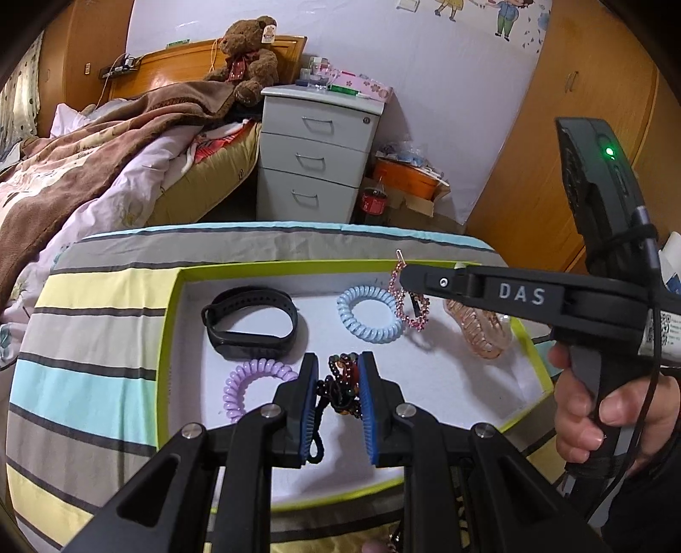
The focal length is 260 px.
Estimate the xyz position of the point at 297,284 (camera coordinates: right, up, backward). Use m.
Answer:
(-0.030, 0.006, -0.199)

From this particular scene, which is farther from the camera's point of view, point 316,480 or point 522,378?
point 522,378

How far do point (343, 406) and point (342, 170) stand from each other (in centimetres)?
86.5

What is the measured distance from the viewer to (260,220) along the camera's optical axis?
1043 millimetres

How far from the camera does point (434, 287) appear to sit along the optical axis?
0.474ft

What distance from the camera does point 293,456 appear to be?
2.63 inches

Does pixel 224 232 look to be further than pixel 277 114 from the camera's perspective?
No

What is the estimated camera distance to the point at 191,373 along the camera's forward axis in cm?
14.4

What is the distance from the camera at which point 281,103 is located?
678 millimetres

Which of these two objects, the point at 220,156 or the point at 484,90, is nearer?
the point at 220,156

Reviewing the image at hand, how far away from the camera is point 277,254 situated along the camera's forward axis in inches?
9.23

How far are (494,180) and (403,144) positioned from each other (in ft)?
1.583

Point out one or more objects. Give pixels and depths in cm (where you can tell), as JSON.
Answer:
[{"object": "orange box", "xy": [409, 179], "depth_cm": 102.7}, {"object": "dark beaded bracelet", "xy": [341, 383]}, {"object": "striped cloth", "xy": [85, 340]}, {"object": "green-rimmed white tray", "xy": [170, 323], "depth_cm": 13.9}, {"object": "purple coil hair tie", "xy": [248, 377]}, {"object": "black wristband", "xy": [251, 319], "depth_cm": 18.2}]

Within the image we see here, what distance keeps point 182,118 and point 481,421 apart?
2.864 feet

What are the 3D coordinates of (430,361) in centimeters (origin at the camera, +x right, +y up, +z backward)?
(7.3, -5.4, -19.1)

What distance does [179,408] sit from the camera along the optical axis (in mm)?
123

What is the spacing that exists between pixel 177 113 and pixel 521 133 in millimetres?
1319

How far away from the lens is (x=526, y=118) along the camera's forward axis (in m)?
0.726
